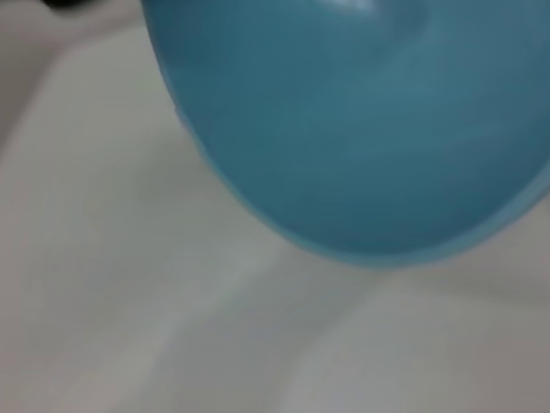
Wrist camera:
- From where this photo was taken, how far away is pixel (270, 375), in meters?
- 0.348 meters
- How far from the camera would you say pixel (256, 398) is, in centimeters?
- 34.8 centimeters
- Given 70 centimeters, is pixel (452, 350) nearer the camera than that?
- yes
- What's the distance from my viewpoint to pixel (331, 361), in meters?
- 0.329 meters
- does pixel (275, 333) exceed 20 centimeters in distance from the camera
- yes
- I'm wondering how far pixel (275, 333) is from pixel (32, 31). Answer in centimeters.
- 49.4 centimeters
